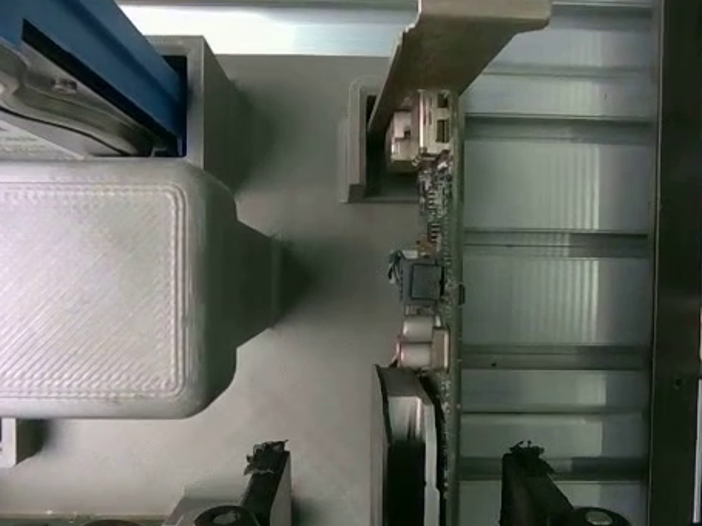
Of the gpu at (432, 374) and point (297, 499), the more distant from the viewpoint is point (297, 499).
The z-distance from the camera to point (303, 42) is 21 centimetres.
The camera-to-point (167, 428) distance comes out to 20 centimetres.
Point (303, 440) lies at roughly 20 centimetres from the camera.
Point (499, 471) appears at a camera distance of 21 centimetres.
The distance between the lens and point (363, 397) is 21 centimetres.
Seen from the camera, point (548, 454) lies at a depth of 21 centimetres.
